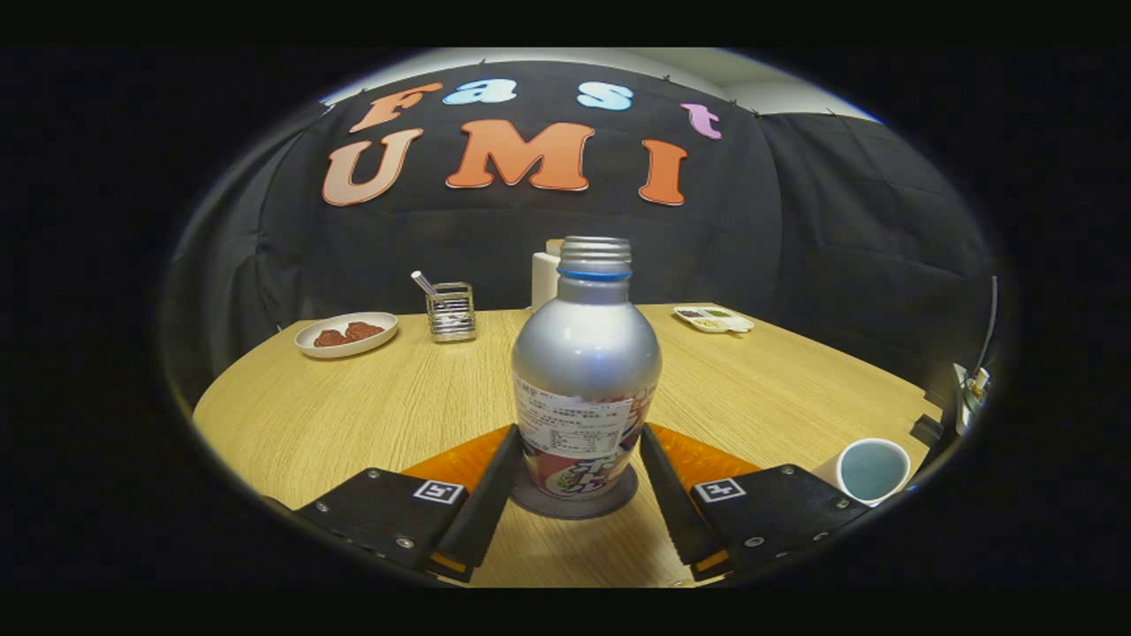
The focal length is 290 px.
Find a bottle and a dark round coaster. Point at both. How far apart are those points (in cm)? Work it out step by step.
Bottle: at (587, 363), depth ≈ 9.9 cm
Dark round coaster: at (559, 509), depth ≈ 13.7 cm
Offset across the image ≈ 10.7 cm
Depth offset = 13.7 - 9.9 = 3.8 cm
Distance = √(offset across the image² + depth offset²) = √(10.7² + 3.8²) = 11.4 cm
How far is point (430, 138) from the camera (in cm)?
44.3
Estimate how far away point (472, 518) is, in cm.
6.7
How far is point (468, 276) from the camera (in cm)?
60.9
